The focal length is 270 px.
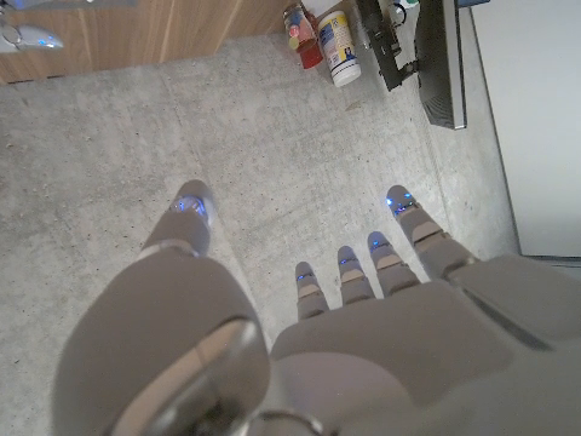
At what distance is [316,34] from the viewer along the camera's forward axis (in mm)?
1031

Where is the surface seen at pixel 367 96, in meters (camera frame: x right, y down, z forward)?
(0.336, -0.486, 1.204)

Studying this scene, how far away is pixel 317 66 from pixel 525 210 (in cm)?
178.7

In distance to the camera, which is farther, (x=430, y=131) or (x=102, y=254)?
(x=430, y=131)

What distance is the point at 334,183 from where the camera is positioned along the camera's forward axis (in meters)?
1.07

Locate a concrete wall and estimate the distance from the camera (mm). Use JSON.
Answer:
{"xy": [141, 158], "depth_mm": 724}

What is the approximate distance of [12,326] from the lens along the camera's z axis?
0.57 metres

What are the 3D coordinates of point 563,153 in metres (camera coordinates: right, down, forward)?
(1.620, -0.349, 1.633)

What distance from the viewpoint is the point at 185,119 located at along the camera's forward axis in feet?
2.60

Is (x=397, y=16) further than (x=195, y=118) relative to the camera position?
Yes

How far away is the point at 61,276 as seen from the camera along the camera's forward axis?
0.62 m

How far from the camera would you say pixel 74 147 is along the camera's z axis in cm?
65.2

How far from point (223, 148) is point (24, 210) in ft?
1.62

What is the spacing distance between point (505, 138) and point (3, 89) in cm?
241.9

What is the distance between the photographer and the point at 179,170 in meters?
0.77

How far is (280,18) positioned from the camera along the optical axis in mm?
889

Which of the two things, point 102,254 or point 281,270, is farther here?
point 281,270

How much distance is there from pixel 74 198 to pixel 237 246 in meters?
0.43
